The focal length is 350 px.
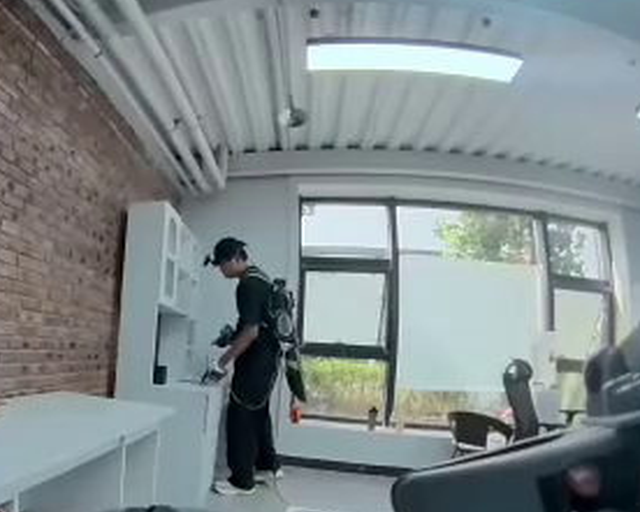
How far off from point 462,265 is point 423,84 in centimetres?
183.3

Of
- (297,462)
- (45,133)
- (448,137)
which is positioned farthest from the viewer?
(448,137)

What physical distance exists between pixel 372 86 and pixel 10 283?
2649 millimetres

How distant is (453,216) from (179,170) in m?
2.745

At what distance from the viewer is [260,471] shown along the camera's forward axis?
7.726ft

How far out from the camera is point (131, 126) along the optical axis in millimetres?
2156

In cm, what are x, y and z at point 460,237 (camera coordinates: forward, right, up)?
(392.0, 143.2, 21.6)

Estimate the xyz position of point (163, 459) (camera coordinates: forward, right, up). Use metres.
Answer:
(1.605, -0.798, -1.143)

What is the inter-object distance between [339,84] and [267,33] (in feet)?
2.307

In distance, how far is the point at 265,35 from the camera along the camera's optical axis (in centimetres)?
214.7

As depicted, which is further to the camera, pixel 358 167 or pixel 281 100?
pixel 358 167

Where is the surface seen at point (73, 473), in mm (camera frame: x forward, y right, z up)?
(811, -775, -730)

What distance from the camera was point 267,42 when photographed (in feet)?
7.245

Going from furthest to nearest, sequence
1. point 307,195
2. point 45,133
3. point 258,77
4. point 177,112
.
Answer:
point 307,195
point 258,77
point 177,112
point 45,133

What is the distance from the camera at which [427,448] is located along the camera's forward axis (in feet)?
10.135

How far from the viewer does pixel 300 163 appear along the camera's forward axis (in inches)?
136.35

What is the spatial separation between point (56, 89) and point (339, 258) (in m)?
2.841

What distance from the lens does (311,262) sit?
3625 mm

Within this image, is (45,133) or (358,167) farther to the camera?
(358,167)

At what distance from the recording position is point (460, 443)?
8.745ft

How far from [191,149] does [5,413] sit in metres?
2.366

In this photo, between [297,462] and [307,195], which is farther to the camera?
[307,195]

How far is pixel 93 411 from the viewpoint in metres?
0.947
